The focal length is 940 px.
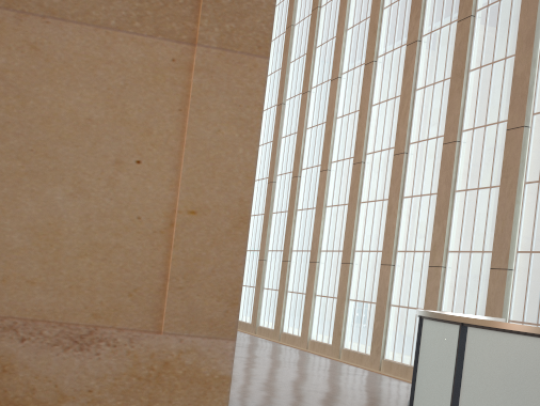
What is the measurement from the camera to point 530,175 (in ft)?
75.3

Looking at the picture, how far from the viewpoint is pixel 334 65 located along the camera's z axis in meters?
36.7

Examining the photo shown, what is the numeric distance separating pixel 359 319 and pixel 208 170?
25129mm

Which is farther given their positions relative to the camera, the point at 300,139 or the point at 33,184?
the point at 300,139

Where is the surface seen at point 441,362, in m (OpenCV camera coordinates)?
(2.41, 2.25, 13.23)

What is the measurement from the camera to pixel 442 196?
26767 millimetres

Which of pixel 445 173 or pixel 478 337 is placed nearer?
pixel 478 337

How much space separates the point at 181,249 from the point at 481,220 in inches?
752

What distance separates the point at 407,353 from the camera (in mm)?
27686

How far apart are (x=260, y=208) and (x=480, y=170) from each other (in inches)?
771

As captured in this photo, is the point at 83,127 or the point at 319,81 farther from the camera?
the point at 319,81

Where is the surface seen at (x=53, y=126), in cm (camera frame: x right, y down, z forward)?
(-148, -52, 651)

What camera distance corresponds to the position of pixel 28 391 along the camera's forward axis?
634 centimetres

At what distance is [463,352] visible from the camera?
41.2 ft

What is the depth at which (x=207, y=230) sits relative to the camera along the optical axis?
22.2ft

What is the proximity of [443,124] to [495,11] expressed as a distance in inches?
140

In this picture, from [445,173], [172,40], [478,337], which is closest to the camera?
[172,40]

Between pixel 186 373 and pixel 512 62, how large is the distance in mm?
19713

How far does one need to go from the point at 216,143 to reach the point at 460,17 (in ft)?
71.7

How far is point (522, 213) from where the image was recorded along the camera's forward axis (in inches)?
906

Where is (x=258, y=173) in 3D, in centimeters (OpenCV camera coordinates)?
(-53, -137, 4495)

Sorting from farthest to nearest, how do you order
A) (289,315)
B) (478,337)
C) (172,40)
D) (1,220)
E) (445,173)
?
(289,315), (445,173), (478,337), (172,40), (1,220)

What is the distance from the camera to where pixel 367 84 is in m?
33.2
